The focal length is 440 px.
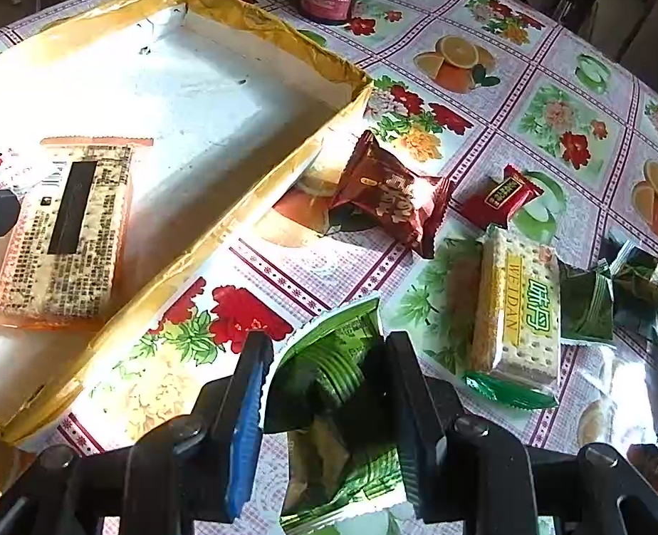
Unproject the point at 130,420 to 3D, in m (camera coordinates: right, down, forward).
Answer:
(-0.079, 0.063, 0.157)

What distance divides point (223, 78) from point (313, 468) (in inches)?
10.68

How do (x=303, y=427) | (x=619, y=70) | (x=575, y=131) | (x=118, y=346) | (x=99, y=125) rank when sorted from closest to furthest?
(x=303, y=427) < (x=118, y=346) < (x=99, y=125) < (x=575, y=131) < (x=619, y=70)

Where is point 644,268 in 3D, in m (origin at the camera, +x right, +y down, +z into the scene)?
(0.225, 0.006, 0.256)

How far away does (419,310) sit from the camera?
8.73 inches

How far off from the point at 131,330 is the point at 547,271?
21.7 cm

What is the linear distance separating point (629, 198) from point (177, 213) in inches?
14.33

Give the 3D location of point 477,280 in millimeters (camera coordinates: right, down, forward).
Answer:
(85, 8, 242)

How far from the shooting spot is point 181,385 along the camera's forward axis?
0.563 ft

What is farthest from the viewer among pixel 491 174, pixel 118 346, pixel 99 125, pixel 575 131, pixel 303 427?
pixel 575 131

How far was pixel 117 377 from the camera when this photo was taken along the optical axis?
16.5 cm

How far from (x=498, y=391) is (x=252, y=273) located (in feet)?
0.435

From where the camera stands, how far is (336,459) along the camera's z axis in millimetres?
101

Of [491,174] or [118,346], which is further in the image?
[491,174]

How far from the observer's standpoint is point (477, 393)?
0.664 feet

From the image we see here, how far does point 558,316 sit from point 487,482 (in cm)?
18.1

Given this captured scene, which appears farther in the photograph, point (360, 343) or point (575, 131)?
point (575, 131)

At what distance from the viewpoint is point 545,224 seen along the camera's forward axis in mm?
284

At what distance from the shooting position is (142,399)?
0.164m

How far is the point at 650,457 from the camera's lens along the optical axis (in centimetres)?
19.9

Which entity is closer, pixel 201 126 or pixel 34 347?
pixel 34 347

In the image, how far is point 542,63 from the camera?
14.98 inches

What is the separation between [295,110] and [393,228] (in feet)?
0.380
